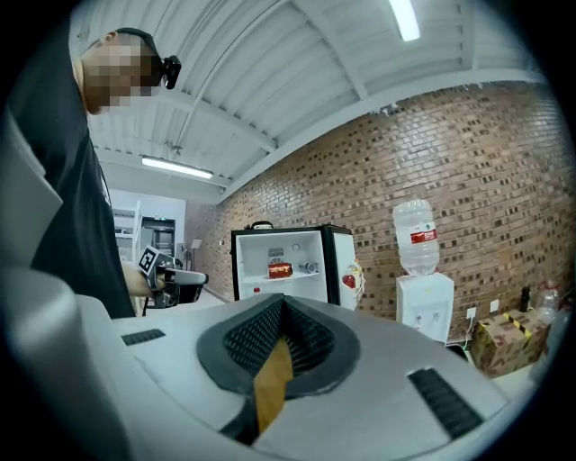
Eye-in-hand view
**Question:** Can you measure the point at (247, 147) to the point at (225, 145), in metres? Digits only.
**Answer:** 0.40

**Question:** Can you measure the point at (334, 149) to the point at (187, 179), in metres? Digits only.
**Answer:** 3.18

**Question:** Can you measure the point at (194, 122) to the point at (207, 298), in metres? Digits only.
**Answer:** 3.73

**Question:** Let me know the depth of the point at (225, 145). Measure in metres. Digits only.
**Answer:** 2.06

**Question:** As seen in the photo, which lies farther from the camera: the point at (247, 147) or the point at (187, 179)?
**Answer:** point at (187, 179)

